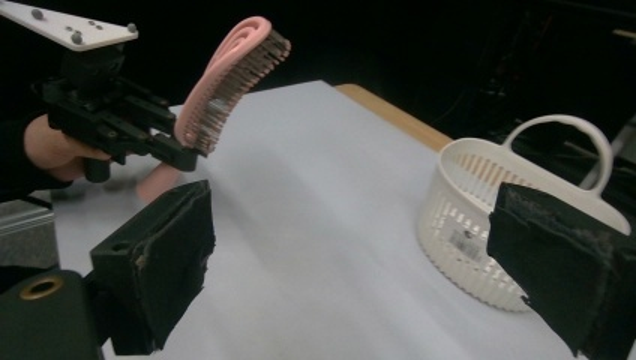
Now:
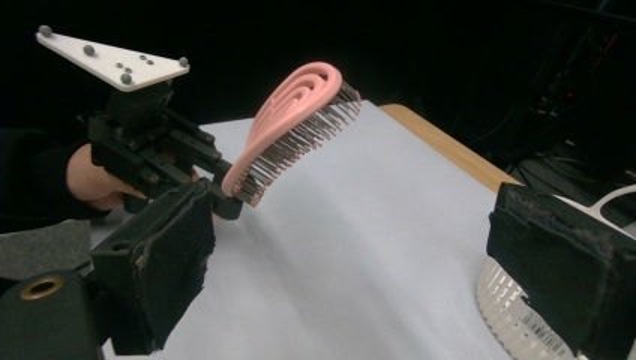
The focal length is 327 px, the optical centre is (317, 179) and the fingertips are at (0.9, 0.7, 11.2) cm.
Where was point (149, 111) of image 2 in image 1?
[102, 75]
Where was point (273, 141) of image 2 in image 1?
[215, 80]
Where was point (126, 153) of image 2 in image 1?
[83, 113]
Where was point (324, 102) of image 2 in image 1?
[256, 43]
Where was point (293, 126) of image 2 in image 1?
[232, 62]
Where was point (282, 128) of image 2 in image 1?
[221, 66]
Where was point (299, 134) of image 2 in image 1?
[240, 68]
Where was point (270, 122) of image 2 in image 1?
[212, 65]
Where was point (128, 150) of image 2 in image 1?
[84, 111]
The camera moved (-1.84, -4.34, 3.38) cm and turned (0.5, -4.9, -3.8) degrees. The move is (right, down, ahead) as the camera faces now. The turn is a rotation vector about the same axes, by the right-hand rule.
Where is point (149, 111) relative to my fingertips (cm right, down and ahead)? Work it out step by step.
In image 1: (102, 75)
Lens distortion: small
Without the rotation = (102, 75) rotated by (-0.5, 4.9, 3.8) degrees = (147, 71)
Shift in y = 71 - 111 = -40 px
Pixels from centre = 71 - 179 = -108 px
Depth = (focal length * move down - pixels from centre * move ahead) / shift = (327 * (-4.34) - (-108) * 3.38) / (-40) = (-1419.18 - (-365.04)) / (-40) = -1054.14 / (-40) = 26.4 cm
Right of the camera = (x - centre x) * depth / focal length = (149 - 317) * 26.4 / 327 = -13.6 cm
Down from the camera = (y - centre y) * depth / focal length = (111 - 179) * 26.4 / 327 = -5.5 cm
Offset = (right, down, depth) - fingertips = (-13.6, -5.5, 26.4) - (0.9, 0.7, 11.2) = (-14.5, -6.2, 15.2) cm
Between the fingers? no
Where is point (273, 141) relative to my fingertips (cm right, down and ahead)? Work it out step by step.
In image 1: (215, 80)
Lens distortion: small
Without the rotation = (215, 80) rotated by (-0.5, 4.9, 3.8) degrees = (252, 80)
Shift in y = 80 - 141 = -61 px
Pixels from centre = 80 - 179 = -99 px
Depth = (focal length * move down - pixels from centre * move ahead) / shift = (327 * (-4.34) - (-99) * 3.38) / (-61) = (-1419.18 - (-334.62)) / (-61) = -1084.56 / (-61) = 17.8 cm
Right of the camera = (x - centre x) * depth / focal length = (273 - 317) * 17.8 / 327 = -2.4 cm
Down from the camera = (y - centre y) * depth / focal length = (141 - 179) * 17.8 / 327 = -2.1 cm
Offset = (right, down, depth) - fingertips = (-2.4, -2.1, 17.8) - (0.9, 0.7, 11.2) = (-3.3, -2.8, 6.6) cm
Between the fingers? no
